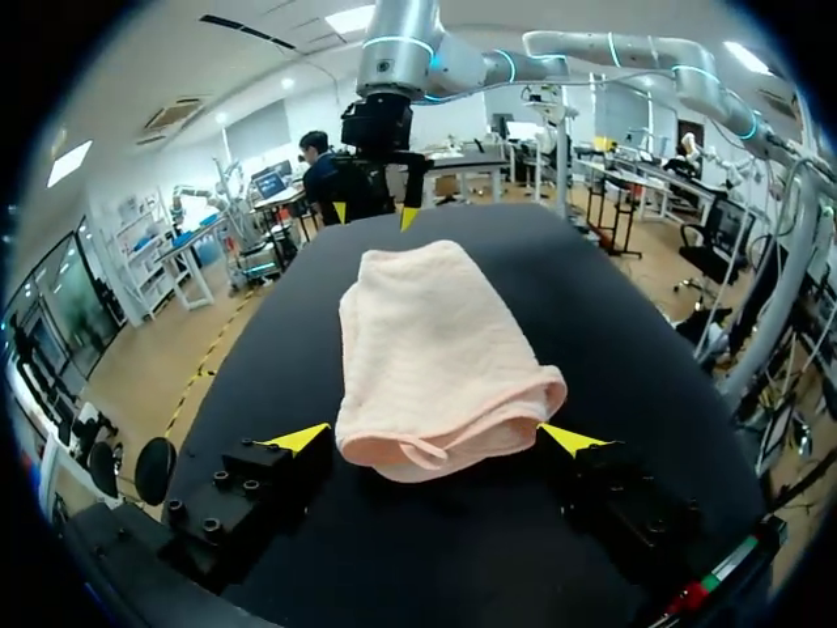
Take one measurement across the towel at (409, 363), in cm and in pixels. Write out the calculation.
Actual span ≈ 17.7 cm
Edge pixels: (343, 373), (531, 346)
Span in the image = sqrt((531 - 343)^2 + (373 - 346)^2) = 190 px
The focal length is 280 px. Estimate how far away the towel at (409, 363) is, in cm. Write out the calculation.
Depth = focal length * actual span / span in the image = 280 * 17.7 / 190 = 26.1 cm
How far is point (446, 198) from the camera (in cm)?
241.7
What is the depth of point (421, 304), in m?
0.328
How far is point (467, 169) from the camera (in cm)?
155.6
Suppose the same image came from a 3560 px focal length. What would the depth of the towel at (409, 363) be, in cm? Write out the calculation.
Depth = focal length * actual span / span in the image = 3560 * 17.7 / 190 = 331.6 cm
